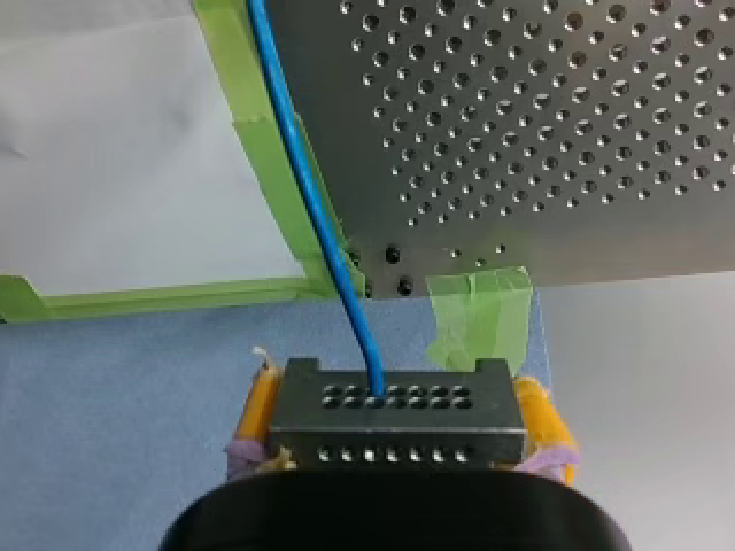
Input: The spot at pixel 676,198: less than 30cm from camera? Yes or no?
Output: no
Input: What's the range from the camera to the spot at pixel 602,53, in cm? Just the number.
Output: 35.3
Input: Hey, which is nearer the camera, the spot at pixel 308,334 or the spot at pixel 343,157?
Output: spot at pixel 343,157
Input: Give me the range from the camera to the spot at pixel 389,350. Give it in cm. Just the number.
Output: 64.0
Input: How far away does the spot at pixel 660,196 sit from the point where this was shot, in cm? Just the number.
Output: 40.3
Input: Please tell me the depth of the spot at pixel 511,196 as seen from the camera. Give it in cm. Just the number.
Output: 42.3
